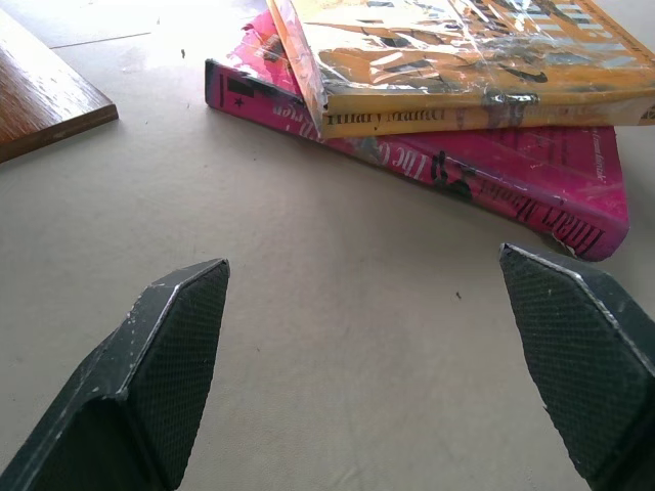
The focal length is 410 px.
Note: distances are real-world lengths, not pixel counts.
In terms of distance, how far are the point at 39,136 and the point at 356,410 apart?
185 millimetres

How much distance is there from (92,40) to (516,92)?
0.817ft

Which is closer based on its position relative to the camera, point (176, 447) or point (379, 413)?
point (176, 447)

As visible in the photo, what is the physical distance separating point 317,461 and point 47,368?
92 mm

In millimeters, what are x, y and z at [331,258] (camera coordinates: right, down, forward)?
(2, 5, 177)

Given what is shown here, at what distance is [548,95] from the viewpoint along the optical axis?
201 mm

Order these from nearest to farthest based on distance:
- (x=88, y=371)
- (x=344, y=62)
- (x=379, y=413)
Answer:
1. (x=88, y=371)
2. (x=379, y=413)
3. (x=344, y=62)

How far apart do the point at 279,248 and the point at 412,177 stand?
3.22 inches

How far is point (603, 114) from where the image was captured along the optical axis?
0.217 metres

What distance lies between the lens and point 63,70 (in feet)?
0.694

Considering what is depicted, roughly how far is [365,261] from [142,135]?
0.131m

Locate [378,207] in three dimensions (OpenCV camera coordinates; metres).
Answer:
(0.025, -0.020, 0.201)

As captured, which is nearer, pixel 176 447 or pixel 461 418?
pixel 176 447

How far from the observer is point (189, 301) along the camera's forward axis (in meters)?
0.076

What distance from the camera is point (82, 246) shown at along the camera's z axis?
159 millimetres

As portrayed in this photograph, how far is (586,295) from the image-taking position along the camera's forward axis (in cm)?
6.9

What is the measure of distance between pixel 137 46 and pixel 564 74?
0.251 metres

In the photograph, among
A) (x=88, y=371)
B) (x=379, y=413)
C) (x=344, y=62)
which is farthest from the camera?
(x=344, y=62)

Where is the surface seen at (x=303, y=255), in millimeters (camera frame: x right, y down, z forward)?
(-10, 4, 176)

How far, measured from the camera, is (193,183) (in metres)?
0.190

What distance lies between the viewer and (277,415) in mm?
134

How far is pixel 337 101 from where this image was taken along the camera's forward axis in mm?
172

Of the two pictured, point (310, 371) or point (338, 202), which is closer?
point (310, 371)
